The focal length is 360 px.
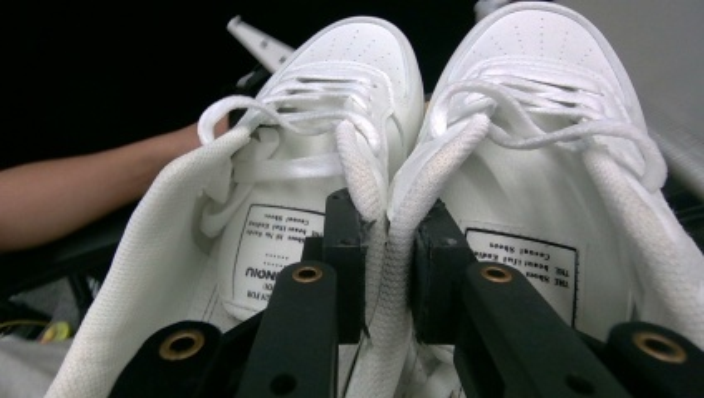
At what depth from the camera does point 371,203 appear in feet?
0.312

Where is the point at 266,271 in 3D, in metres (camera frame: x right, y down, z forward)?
(-0.032, 0.027, 0.136)

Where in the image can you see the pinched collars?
(387,219)

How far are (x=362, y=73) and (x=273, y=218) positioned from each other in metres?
0.079

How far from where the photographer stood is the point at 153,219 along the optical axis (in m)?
0.097

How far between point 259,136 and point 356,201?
74 mm

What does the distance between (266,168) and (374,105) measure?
0.051 metres

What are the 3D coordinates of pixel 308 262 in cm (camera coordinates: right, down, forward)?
(-0.9, 1.3, 7.4)

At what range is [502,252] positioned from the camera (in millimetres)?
123

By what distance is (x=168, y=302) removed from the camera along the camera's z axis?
0.372ft

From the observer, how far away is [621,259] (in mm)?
101

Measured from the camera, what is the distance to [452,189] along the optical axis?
0.438 ft

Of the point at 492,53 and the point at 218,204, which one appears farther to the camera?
the point at 492,53

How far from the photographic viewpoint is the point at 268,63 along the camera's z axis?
311 millimetres

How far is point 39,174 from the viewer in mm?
396

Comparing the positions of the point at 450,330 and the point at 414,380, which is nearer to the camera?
the point at 450,330

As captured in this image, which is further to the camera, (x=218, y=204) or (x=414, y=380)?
(x=218, y=204)

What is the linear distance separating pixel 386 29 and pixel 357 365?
170 mm
